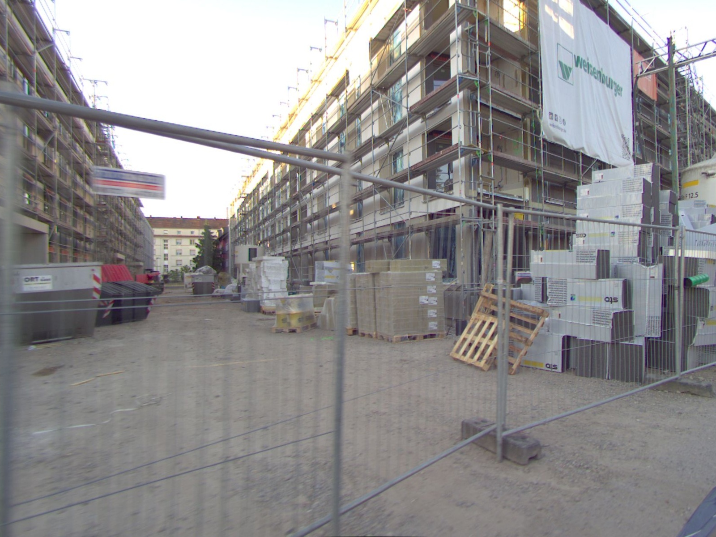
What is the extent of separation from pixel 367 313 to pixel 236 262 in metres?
19.4

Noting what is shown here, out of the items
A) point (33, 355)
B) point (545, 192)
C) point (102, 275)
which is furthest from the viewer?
point (545, 192)

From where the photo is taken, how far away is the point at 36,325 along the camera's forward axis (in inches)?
403

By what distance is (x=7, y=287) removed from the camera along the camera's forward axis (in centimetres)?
950

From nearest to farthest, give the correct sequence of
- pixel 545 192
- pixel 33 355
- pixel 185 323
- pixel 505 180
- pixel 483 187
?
pixel 33 355, pixel 483 187, pixel 185 323, pixel 545 192, pixel 505 180

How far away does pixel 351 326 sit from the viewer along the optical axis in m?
10.2

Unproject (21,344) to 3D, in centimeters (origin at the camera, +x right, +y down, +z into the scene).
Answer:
(-759, 165, 1034)

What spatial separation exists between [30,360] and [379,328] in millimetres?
6346

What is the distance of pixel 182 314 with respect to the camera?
670 inches

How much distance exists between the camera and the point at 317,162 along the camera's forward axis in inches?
83.2

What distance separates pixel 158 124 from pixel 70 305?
35.6ft

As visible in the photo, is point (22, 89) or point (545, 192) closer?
point (22, 89)

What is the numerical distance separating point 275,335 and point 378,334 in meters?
2.62

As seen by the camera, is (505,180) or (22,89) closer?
(22,89)

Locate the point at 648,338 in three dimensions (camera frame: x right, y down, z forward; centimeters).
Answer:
(461, 108, 690)

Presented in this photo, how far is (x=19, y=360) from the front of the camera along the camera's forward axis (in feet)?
26.6

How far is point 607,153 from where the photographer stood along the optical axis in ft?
60.9

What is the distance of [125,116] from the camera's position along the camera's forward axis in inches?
57.1

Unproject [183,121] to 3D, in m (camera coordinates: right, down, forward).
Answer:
(-0.61, -0.49, 1.57)

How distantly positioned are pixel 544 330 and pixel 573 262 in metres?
1.05

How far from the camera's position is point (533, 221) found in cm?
1470

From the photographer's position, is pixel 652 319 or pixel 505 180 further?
pixel 505 180

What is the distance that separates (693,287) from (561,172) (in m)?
11.3
